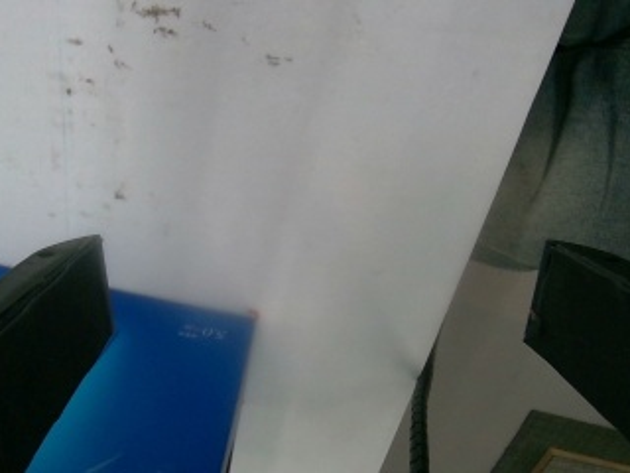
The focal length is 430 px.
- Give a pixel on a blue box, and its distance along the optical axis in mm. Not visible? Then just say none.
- (x=154, y=393), 253mm
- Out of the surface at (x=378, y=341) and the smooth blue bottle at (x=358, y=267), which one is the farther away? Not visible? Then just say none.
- none
